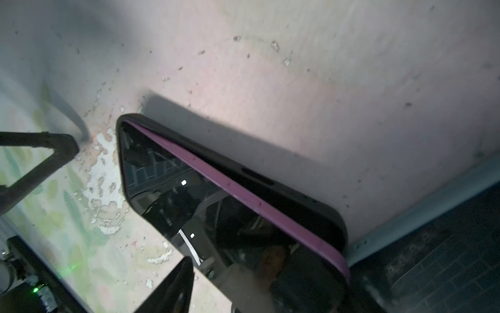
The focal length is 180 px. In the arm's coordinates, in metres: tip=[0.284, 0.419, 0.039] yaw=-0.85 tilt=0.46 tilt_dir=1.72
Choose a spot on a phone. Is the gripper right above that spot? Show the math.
Phone: at (275, 268)
Going straight down, the gripper lands at: (252, 264)
Offset right in the image ≈ 0.014 m
Offset up in the image ≈ 0.005 m (measured in the arm's xy plane; from this camera angle, the point appears below the landing spot)
Image right, in the arm's axes = (cos(yaw), sin(yaw)) = (cos(-0.85), sin(-0.85)) = (0.660, -0.751)
Image up, in the arm's axes = (-sin(yaw), cos(yaw)) = (0.751, 0.660)
Move = offset right × image right + offset up × image up = 0.014 × (0.660, -0.751) + 0.005 × (0.751, 0.660) = (0.013, -0.007) m
Goal = tip + move = (0.284, 0.419) + (0.013, -0.007) = (0.297, 0.412) m
Length of the move = √(0.013² + (-0.007)²) = 0.015 m
Lined up (within 0.02 m)? 0.015 < 0.02, so yes
